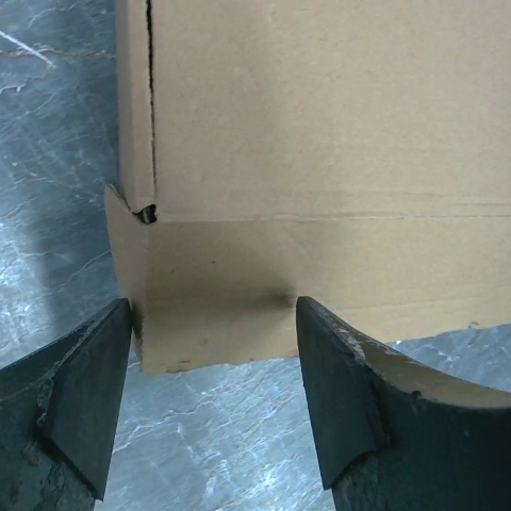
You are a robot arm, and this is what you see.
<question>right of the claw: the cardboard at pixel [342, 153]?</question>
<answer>yes</answer>
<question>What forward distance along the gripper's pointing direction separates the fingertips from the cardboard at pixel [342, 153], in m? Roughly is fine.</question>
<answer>0.03</answer>
